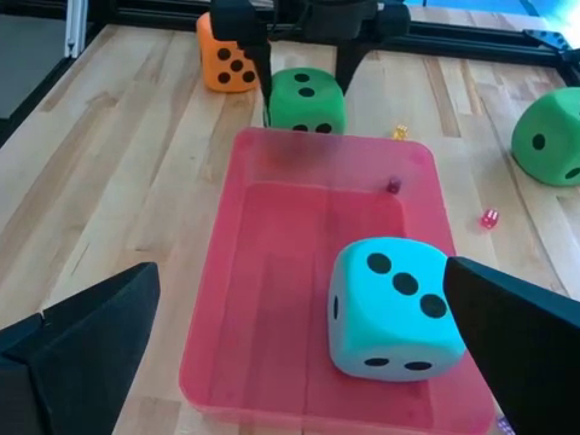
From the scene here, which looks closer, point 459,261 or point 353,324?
point 459,261

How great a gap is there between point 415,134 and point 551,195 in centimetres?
16.3

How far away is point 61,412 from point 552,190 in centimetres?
51.1

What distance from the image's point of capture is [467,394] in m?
0.299

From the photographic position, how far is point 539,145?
0.439 meters

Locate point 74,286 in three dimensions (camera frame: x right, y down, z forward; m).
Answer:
(-0.185, 0.059, 0.328)

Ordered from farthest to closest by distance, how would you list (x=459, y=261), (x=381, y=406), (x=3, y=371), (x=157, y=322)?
(x=157, y=322)
(x=381, y=406)
(x=459, y=261)
(x=3, y=371)

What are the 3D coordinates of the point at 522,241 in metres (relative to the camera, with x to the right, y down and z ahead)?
(0.230, 0.023, 0.398)

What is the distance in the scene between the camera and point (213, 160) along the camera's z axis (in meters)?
0.440

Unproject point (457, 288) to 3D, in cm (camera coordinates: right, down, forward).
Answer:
(4.4, 1.8, 10.5)

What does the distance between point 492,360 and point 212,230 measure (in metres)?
0.308

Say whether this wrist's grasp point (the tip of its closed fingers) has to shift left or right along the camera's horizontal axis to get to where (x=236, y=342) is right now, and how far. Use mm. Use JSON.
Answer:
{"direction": "left", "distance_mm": 49}

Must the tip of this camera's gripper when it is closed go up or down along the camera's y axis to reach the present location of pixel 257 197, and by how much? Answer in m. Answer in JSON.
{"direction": "up", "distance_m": 0.039}

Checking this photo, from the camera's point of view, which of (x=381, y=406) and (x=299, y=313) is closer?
(x=381, y=406)

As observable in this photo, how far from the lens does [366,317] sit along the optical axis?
24.6cm

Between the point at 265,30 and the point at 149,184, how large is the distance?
0.193 meters

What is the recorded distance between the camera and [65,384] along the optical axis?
6.6 cm

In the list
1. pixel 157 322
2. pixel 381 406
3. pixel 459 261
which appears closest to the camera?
pixel 459 261

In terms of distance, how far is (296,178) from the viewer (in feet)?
1.368

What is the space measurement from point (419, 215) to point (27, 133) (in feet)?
1.482

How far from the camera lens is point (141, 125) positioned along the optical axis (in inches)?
18.51

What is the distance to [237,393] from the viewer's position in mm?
286

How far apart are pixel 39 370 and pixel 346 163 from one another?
0.360 meters

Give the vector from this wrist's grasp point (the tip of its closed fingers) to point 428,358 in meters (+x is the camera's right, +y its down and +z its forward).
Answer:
(0.081, 0.071, 0.141)

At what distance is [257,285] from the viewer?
13.54 inches

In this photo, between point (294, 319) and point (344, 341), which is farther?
point (294, 319)

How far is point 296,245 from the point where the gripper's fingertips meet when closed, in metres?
0.264
